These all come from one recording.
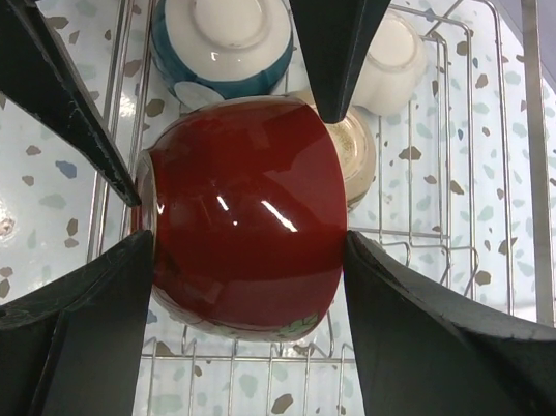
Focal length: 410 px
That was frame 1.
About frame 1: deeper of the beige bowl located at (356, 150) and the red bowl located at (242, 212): The beige bowl
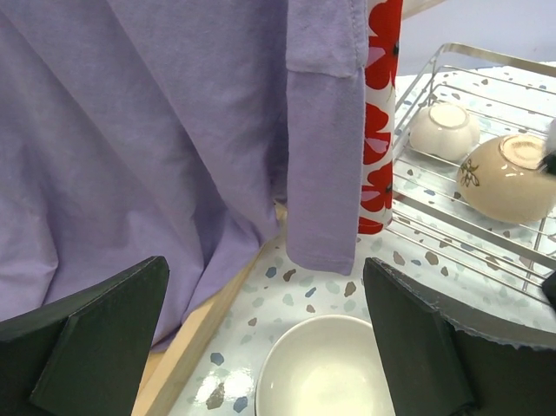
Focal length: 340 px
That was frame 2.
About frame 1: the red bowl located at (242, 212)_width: 68 millimeters
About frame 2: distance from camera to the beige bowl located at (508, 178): 378 millimeters
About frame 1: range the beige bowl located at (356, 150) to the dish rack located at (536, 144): 140 millimeters
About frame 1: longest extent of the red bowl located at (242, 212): 97 millimeters
